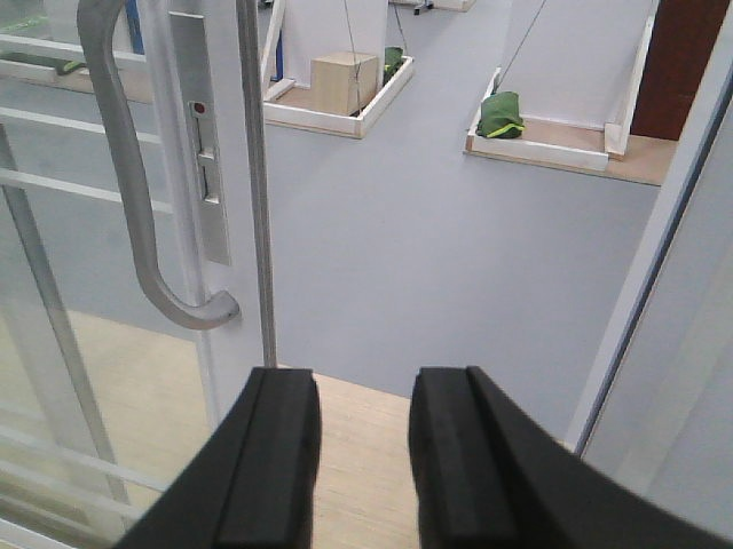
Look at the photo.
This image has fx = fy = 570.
Question: How far away does the spot at pixel (328, 213) sit from the point where this was shot, in m? Leave out the unit.
Answer: 2.12

Question: How far away does the spot at pixel (228, 196) sit from the point where this was shot, in m? Leave out the unit.
Answer: 0.45

Question: How far away does the spot at pixel (617, 524) sit from the point where this was shot, in m? Leave out the unit.
Answer: 0.07

